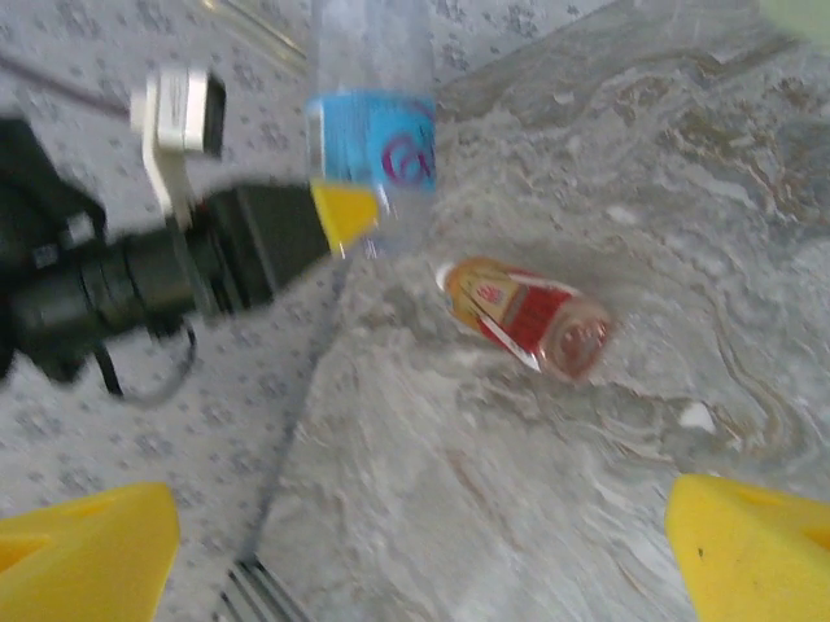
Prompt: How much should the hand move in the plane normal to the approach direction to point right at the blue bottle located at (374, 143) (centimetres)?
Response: Shift 2.2 centimetres left and 3.9 centimetres up.

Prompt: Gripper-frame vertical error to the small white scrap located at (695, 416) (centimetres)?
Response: You'd move 12.8 centimetres down.

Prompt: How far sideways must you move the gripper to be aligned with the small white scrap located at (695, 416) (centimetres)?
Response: Roughly 18.0 centimetres right.

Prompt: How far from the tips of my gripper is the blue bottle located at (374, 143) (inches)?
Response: Distance is 8.3 inches.

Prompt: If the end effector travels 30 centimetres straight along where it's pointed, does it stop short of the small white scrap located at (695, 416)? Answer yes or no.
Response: No

